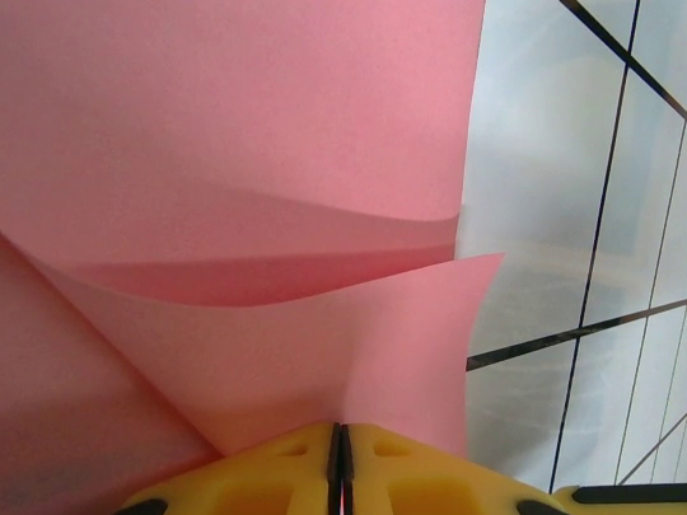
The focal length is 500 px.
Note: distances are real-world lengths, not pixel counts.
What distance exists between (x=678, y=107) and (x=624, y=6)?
9.7cm

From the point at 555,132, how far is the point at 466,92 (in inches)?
1.96

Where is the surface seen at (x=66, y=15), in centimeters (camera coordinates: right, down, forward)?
(-3.0, -2.7, 5.4)

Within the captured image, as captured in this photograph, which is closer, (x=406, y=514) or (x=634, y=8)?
(x=406, y=514)

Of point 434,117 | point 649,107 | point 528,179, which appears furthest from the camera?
point 649,107

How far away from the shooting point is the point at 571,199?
164mm

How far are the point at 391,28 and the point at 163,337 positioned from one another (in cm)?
6.6

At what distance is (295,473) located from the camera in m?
0.070

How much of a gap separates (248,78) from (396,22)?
0.116 ft

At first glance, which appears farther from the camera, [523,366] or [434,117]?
[523,366]

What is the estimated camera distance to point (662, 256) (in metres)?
0.263

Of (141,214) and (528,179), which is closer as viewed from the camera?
(141,214)

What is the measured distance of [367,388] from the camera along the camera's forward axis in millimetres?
98

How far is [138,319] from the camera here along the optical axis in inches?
2.49

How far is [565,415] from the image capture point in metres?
0.196

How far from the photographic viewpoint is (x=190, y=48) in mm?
65

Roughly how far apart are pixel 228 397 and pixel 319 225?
3.1 centimetres

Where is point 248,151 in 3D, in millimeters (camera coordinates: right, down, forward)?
(-14, -15, 73)

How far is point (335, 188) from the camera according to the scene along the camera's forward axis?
0.284 ft

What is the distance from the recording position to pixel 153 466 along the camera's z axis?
7.0 cm

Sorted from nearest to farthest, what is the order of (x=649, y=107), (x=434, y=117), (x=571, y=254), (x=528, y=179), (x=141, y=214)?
(x=141, y=214), (x=434, y=117), (x=528, y=179), (x=571, y=254), (x=649, y=107)

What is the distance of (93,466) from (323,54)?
0.225 feet

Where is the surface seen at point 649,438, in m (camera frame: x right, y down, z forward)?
(0.195, 0.115, 0.321)
